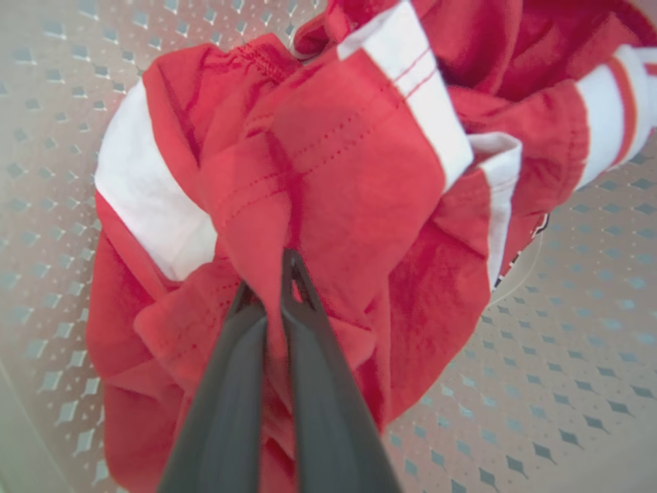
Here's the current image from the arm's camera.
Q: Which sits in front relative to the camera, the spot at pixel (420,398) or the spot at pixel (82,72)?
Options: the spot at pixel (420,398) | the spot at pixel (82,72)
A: the spot at pixel (82,72)
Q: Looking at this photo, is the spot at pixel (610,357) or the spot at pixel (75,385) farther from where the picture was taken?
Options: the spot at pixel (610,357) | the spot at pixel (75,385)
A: the spot at pixel (610,357)
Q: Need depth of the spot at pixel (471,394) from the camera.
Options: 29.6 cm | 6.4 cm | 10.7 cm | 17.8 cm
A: 17.8 cm
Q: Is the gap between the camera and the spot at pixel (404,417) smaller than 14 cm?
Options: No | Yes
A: No
